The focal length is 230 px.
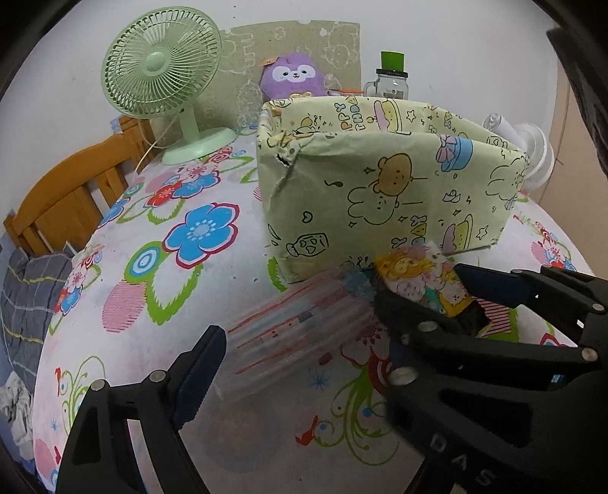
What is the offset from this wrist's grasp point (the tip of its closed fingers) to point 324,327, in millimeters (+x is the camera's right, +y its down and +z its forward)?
(11, 1, 1)

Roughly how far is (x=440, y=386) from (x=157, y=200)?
14.01 inches

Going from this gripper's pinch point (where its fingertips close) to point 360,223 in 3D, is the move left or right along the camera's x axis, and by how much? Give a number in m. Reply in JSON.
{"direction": "right", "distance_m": 0.029}

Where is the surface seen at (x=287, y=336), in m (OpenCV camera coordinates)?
(-0.011, 0.041, 0.130)

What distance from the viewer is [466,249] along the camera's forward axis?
0.161 meters

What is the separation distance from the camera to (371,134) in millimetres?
87

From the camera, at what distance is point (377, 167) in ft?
0.314

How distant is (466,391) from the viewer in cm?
4.1

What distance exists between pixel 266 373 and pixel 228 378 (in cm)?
2.3

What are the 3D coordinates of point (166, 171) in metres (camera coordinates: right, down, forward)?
(-0.262, -0.176, 0.354)

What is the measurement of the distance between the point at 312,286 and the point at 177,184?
28.3cm

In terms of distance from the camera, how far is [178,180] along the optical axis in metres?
0.311

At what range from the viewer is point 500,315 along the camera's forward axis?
0.408 feet

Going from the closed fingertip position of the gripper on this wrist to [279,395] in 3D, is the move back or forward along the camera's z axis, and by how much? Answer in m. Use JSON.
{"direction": "back", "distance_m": 0.020}

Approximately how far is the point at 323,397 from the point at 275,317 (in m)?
0.056

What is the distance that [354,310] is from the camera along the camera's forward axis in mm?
135

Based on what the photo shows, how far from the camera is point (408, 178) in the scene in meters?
0.102

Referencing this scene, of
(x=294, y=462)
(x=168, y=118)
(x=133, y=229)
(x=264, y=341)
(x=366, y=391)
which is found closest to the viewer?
(x=294, y=462)

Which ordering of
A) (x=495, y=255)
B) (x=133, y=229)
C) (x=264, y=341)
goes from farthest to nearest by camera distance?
(x=133, y=229) > (x=495, y=255) > (x=264, y=341)

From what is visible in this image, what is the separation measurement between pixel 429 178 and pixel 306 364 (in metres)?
0.120

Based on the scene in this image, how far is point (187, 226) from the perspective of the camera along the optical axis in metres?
0.219

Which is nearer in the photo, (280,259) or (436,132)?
(280,259)

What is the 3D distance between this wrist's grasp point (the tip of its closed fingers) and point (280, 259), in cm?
4.2

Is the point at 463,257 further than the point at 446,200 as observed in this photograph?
Yes

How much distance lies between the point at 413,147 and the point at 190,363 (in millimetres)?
133

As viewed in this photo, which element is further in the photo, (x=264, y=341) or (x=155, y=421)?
(x=264, y=341)

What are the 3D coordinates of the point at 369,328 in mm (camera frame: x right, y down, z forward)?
(38, 37, 133)
